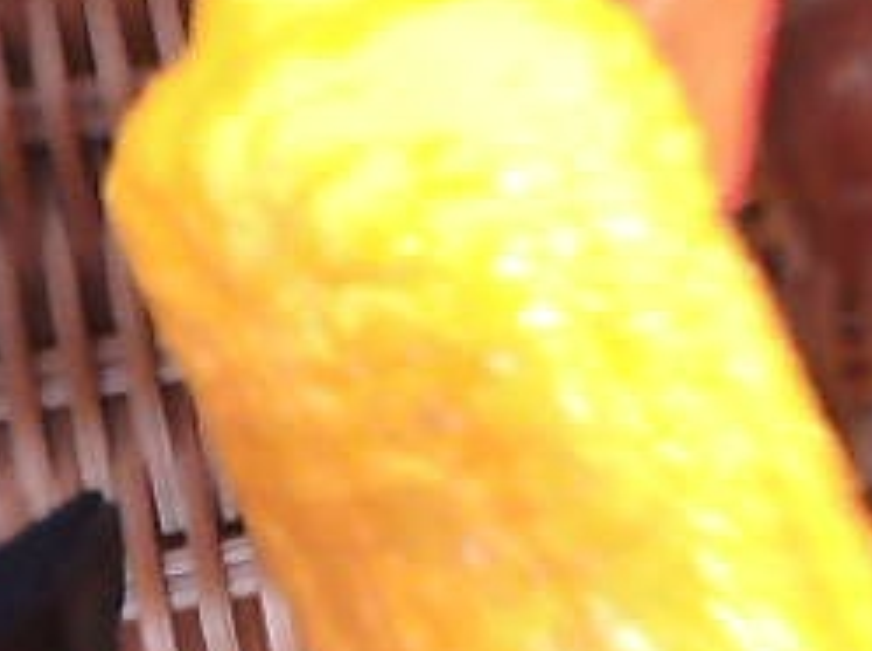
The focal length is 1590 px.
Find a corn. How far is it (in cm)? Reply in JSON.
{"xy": [551, 530], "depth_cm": 11.2}
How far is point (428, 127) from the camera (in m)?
0.11
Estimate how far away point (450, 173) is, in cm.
11.0
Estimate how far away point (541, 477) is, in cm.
11.2
